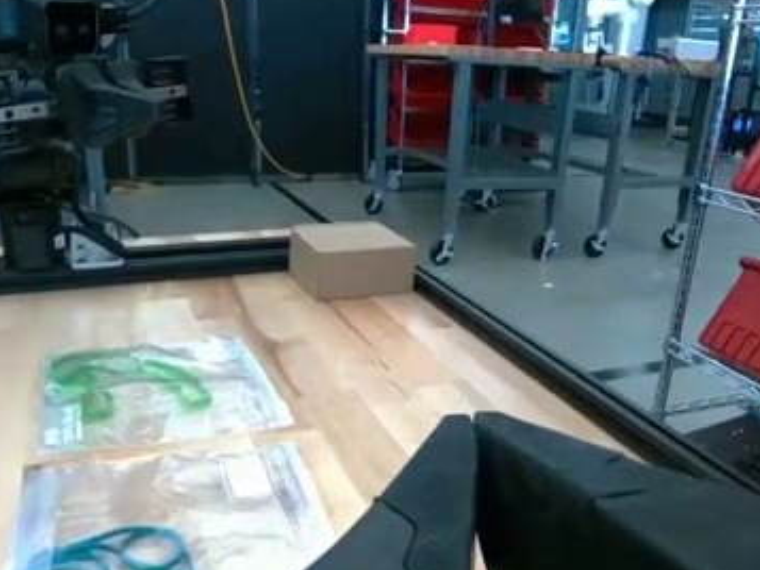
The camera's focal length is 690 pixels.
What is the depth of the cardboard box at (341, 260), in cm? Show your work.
Actual size ≈ 13.2 cm
Edge pixels: (290, 263), (413, 257)
Size in the image = √((413 - 290)² + (263 - 257)²) = 123 px
Depth = focal length × actual size / size in the image = 690 × 13.2 / 123 = 74.0 cm
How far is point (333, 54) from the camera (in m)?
4.481
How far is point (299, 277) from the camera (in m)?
0.732
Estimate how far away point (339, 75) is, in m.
4.530
